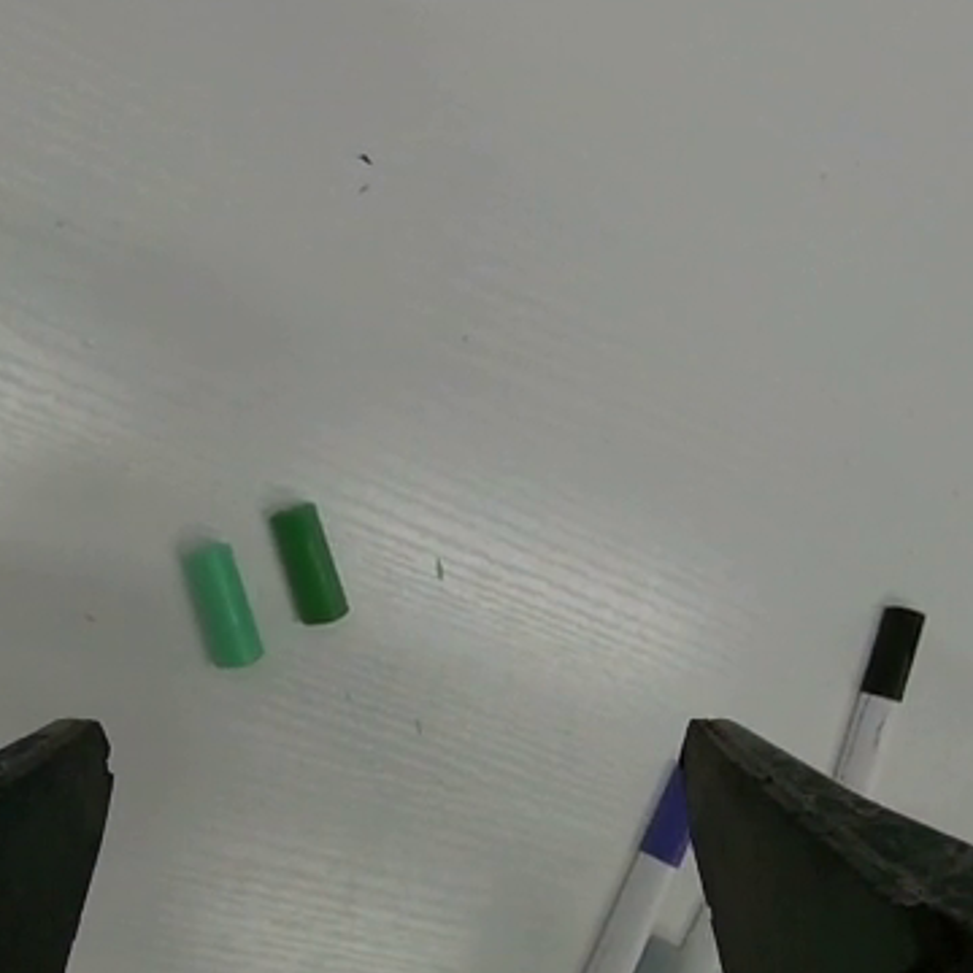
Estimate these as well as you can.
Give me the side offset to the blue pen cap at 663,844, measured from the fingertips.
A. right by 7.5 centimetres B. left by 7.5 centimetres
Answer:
A
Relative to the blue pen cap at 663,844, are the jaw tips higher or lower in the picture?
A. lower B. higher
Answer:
B
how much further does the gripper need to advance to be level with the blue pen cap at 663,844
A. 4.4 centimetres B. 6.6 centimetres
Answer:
B
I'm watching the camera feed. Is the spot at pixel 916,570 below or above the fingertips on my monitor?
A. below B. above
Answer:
B
